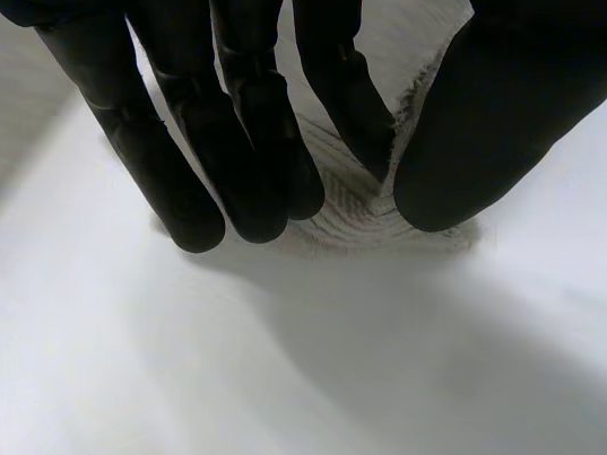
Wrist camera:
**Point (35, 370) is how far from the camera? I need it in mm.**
373 mm or so.

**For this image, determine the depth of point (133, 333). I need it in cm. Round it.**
Maybe 33 cm.

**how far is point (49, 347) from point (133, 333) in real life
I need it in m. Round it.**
~0.11 m

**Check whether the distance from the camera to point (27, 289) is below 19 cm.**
No.

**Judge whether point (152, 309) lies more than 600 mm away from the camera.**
No.

